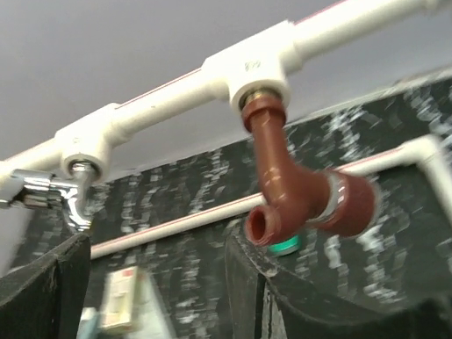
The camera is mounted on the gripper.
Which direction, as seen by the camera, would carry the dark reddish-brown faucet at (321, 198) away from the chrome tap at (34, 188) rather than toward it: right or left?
Right
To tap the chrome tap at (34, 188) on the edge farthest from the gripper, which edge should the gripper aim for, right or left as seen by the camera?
Left
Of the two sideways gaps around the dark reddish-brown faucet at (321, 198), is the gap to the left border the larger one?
Yes
